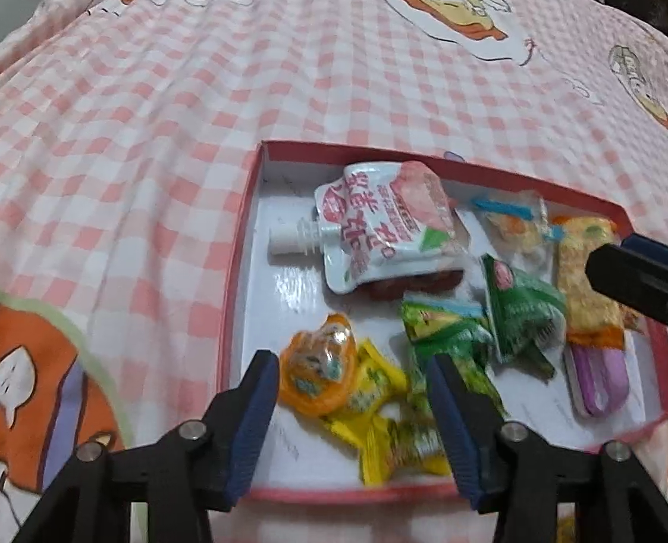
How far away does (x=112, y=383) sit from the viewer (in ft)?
0.446

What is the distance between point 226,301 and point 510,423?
0.112 m

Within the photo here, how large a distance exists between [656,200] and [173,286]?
0.510 m

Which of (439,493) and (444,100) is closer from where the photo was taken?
(439,493)

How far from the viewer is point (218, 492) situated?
0.206ft

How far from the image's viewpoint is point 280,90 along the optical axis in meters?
0.255

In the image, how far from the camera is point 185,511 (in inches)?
2.08

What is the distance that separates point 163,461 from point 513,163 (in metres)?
0.318

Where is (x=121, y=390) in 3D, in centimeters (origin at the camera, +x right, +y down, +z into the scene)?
(-9.4, 5.2, 13.5)

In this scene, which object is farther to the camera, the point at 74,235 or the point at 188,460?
the point at 74,235

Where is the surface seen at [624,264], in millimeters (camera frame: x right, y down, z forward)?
(100, -2, 96)

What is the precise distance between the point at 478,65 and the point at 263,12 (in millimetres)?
264

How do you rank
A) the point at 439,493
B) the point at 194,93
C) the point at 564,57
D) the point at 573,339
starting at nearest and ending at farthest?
the point at 439,493 → the point at 573,339 → the point at 194,93 → the point at 564,57

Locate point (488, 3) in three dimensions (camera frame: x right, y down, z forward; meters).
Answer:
(0.277, -0.490, 0.489)

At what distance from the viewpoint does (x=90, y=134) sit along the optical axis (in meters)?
0.214

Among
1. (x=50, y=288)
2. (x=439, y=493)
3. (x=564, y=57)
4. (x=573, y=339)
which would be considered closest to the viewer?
(x=439, y=493)

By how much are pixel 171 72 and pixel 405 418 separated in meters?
0.322

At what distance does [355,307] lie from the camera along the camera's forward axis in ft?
0.600

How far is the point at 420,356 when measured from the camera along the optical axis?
0.156 metres

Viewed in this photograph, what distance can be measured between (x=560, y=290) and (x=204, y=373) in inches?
8.21

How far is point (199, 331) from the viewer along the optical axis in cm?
16.5

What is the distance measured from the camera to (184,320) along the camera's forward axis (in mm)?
164

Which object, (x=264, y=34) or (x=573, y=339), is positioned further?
(x=264, y=34)
